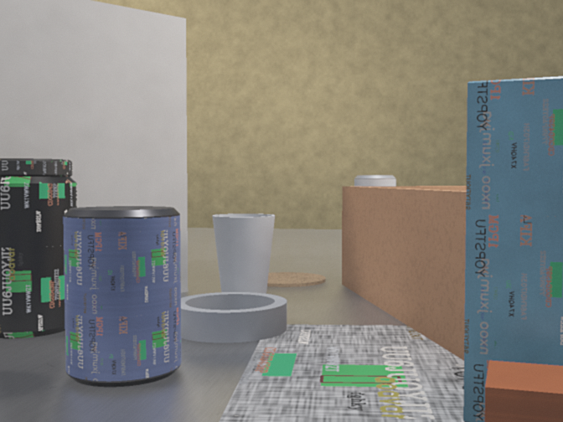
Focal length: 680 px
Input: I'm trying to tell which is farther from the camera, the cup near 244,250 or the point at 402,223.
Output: cup near 244,250
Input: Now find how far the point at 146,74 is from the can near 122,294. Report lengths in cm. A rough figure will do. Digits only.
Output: 38
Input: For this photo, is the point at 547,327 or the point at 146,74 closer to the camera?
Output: point at 547,327
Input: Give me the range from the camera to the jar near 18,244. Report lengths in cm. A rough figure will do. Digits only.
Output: 55
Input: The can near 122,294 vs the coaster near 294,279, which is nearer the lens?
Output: can
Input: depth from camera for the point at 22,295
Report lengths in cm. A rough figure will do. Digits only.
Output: 56
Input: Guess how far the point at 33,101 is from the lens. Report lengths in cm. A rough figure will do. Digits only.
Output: 66
